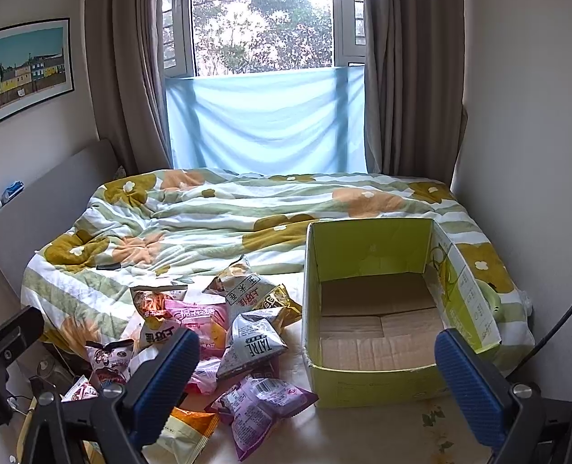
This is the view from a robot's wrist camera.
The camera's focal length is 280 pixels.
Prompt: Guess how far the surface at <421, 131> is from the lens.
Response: The photo places the surface at <421, 131> at a depth of 140.6cm.

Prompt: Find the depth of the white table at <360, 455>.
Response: The white table at <360, 455> appears at a camera distance of 26.9cm.

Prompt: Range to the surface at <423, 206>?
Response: The camera sees the surface at <423, 206> at a depth of 110.0cm.

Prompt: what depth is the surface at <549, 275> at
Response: The distance between the lens and the surface at <549, 275> is 61.3cm.

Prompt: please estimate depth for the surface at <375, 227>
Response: In camera coordinates, the surface at <375, 227> has a depth of 52.4cm.

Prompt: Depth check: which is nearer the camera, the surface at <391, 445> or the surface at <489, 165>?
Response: Out of the surface at <391, 445> and the surface at <489, 165>, closest to the camera is the surface at <391, 445>.

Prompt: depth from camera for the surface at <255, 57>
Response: Measured from the camera, the surface at <255, 57> is 143.8cm away.

